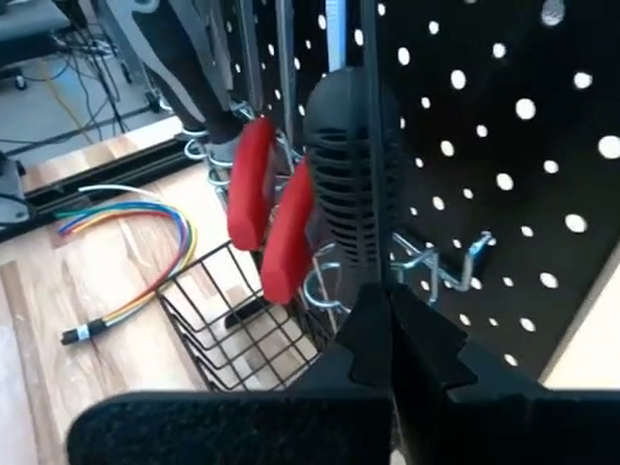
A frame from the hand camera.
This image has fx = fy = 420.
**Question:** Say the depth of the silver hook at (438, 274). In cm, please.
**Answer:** 19.1 cm

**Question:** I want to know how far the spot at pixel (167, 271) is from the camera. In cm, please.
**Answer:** 54.4 cm

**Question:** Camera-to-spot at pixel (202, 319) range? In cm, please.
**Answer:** 48.9 cm

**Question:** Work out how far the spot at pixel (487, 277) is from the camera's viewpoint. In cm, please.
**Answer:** 17.1 cm

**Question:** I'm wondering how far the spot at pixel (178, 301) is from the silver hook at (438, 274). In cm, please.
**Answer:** 39.3 cm

